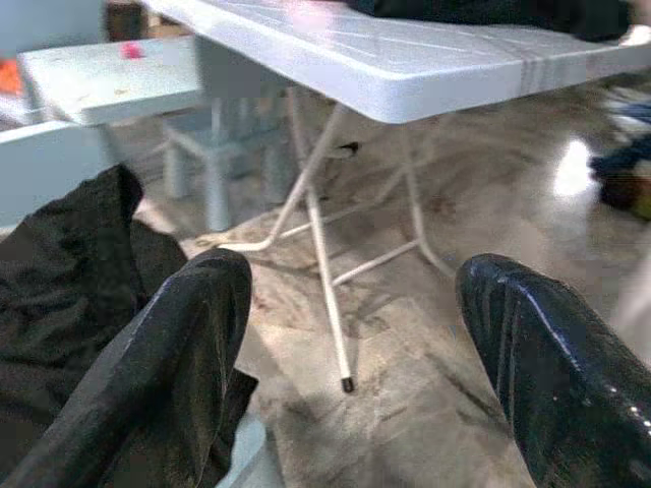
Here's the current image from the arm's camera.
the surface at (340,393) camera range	0.934 metres
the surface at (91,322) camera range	0.299 metres
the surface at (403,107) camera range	0.355 metres
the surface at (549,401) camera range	0.066 metres
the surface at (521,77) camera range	0.423 metres
